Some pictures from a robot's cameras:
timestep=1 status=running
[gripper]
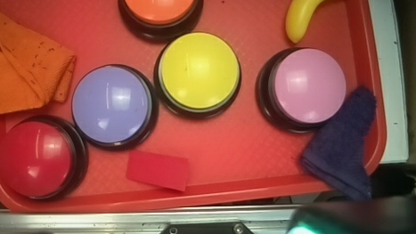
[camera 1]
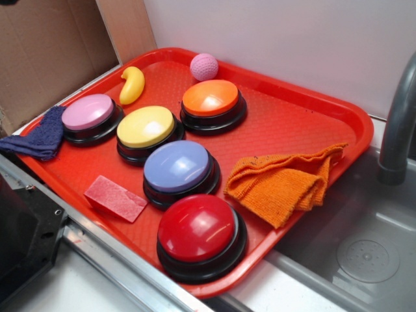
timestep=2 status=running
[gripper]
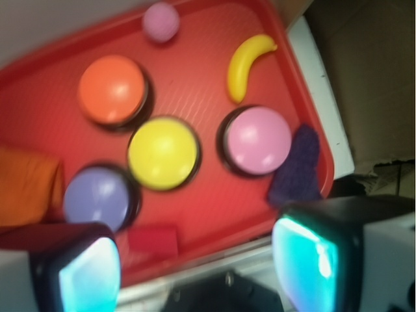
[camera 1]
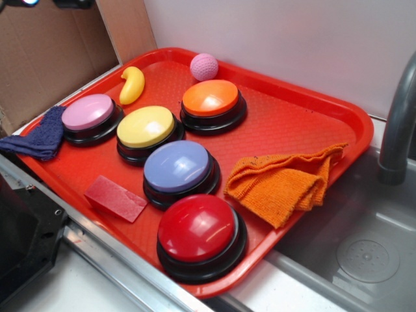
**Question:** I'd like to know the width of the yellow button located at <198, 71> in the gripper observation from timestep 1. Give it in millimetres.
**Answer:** Approximately 79 millimetres.

